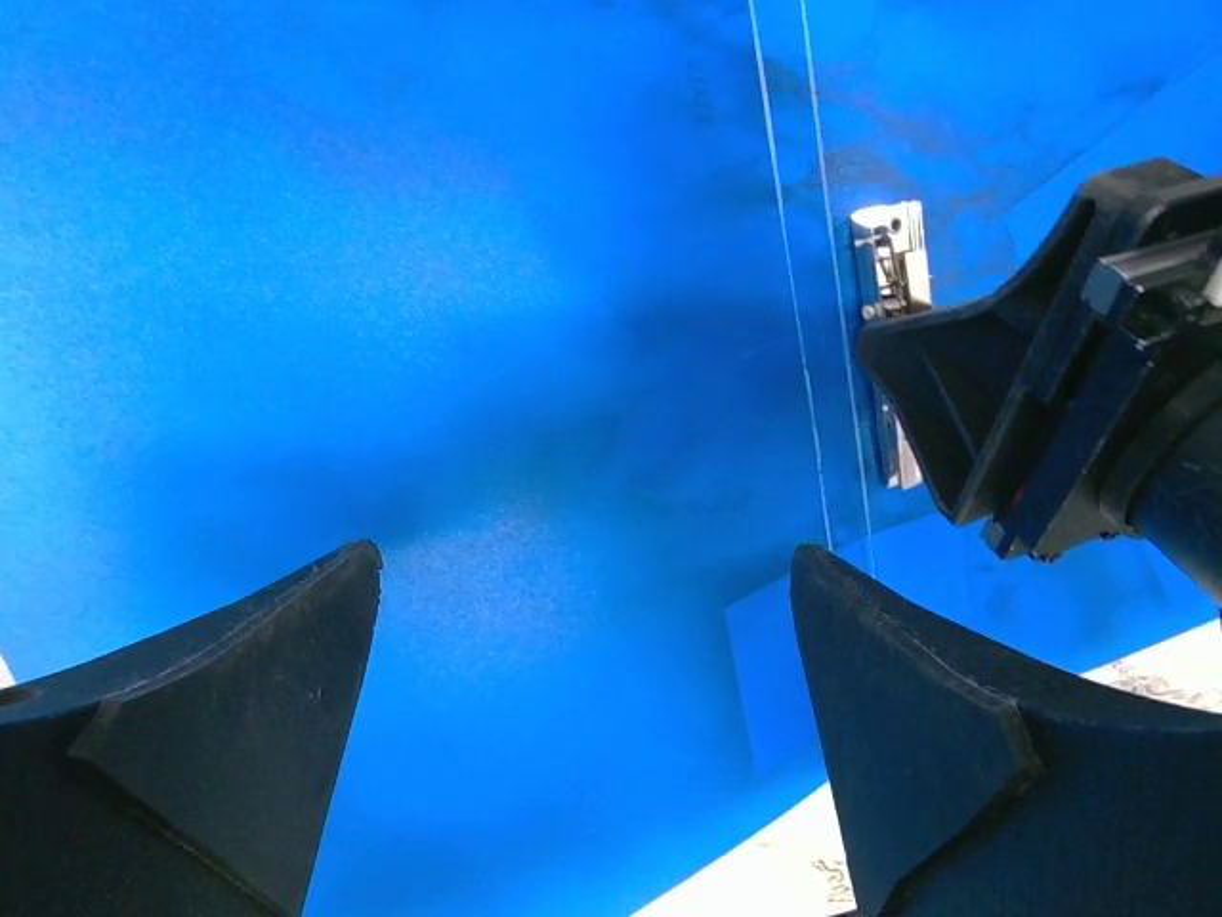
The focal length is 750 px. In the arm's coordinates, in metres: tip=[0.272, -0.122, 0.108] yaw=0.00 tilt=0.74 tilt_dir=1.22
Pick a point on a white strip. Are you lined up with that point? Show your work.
White strip: pixel (766, 96)
Spot straight below the gripper: (505, 473)
Gap right in the image ≈ 0.087 m
Gap up in the image ≈ 0.118 m
Image right, in the arm's axes = (cos(yaw), sin(yaw)) = (cos(0.00), sin(0.00)) = (1.000, 0.000)
Image up, in the arm's axes = (-sin(yaw), cos(yaw)) = (0.000, 1.000)
Move = gap right × image right + gap up × image up = 0.087 × (1.000, 0.000) + 0.118 × (0.000, 1.000) = (0.087, 0.118) m
Goal = tip + move = (0.272, -0.122) + (0.087, 0.118) = (0.359, -0.004) m
Distance to move = √(0.087² + 0.118²) = 0.147 m
Lined up (within 0.02 m)? 0.147 ≥ 0.02, so no
